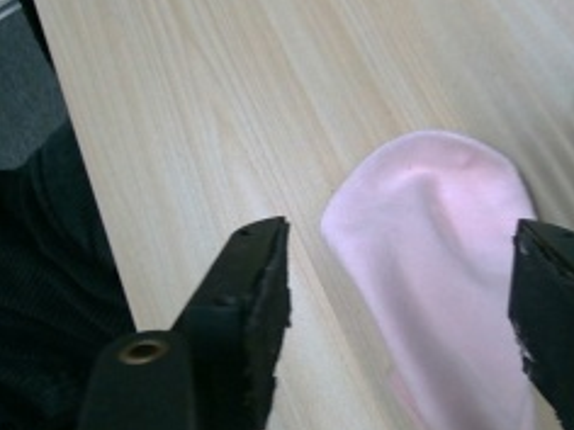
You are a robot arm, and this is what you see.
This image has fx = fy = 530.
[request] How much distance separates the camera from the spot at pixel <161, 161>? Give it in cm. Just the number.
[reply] 24.1
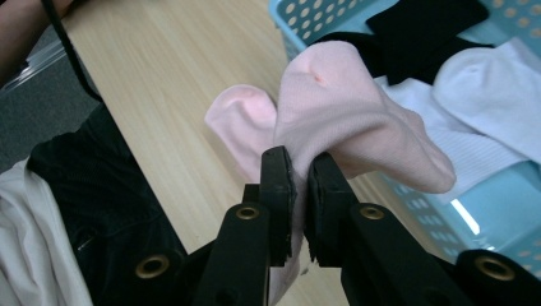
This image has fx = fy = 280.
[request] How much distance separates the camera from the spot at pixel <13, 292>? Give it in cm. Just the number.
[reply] 29.5
